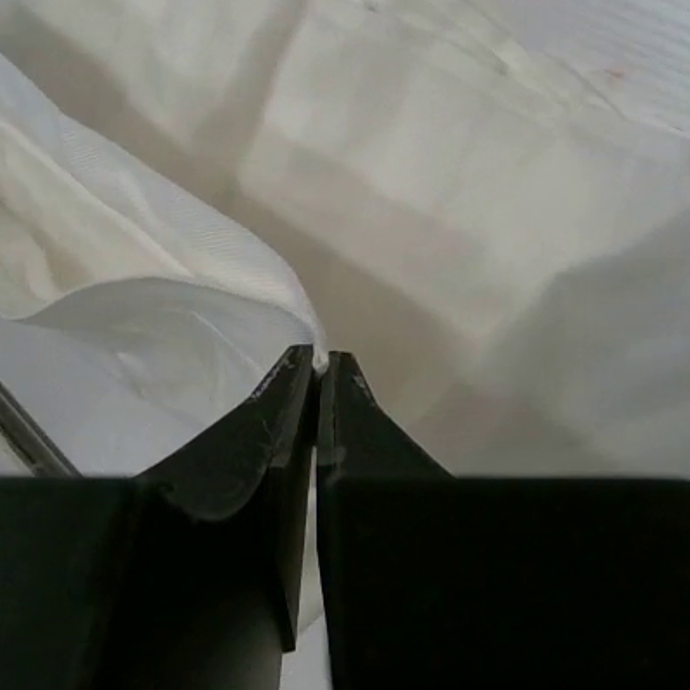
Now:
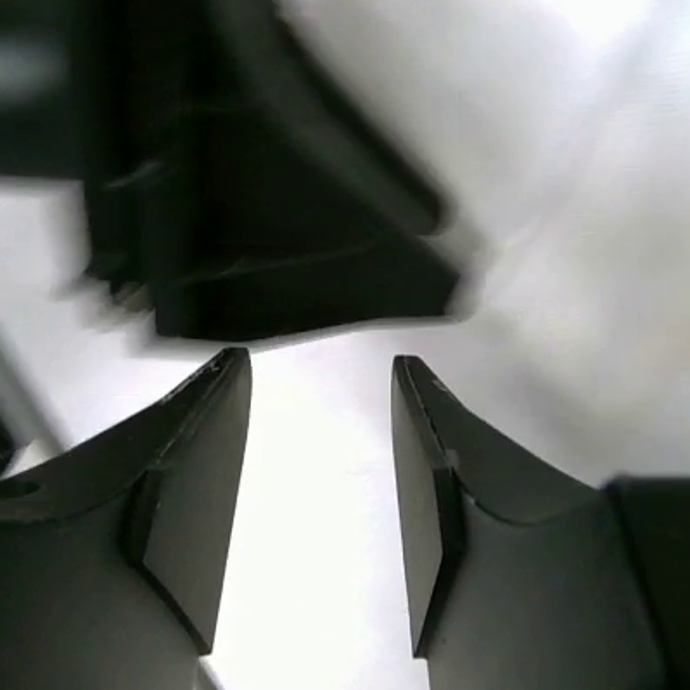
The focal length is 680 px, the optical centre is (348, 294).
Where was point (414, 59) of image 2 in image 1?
out of view
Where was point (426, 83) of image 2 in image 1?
out of view
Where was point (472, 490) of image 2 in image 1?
on the gripper
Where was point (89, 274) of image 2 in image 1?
moved
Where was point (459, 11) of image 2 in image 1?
out of view
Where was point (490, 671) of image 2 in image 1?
on the gripper
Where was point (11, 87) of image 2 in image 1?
out of view
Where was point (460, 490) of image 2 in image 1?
on the gripper
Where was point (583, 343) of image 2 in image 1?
out of view
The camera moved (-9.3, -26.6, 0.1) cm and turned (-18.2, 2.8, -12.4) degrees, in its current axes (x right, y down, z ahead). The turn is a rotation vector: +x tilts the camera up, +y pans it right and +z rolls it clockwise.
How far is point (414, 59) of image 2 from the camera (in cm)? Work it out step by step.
In image 1: out of view, so can't triangulate
Depth ≈ 23.0 cm
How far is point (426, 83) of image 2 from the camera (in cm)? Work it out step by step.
In image 1: out of view, so can't triangulate
Depth ≈ 22.9 cm
